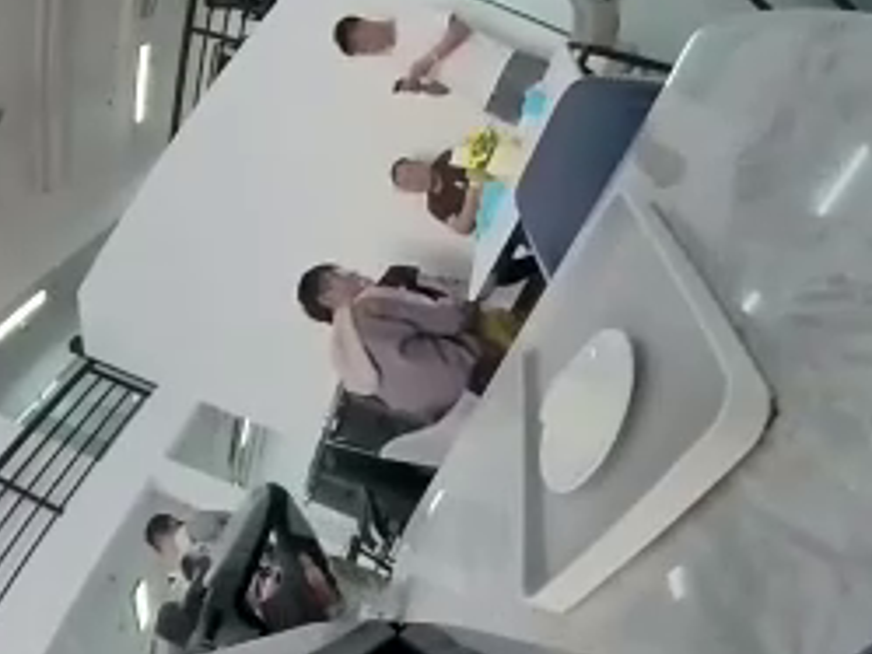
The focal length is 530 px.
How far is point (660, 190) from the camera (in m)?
0.504
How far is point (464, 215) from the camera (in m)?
2.974
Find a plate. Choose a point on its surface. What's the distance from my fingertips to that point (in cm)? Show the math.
Where the fingertips would meet: at (364, 621), depth ≈ 10.7 cm
Plate: at (590, 410), depth ≈ 45.7 cm
Forward = object depth − fingertip depth = 45.7 − 10.7 = 35.0 cm
Right of the fingertips ≈ 18.0 cm
Down from the fingertips ≈ -1.9 cm
Total distance = √(forward² + right² + down²) = √(35.0² + 18.0² + (-1.9)²) = 39.4 cm
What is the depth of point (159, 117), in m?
6.133
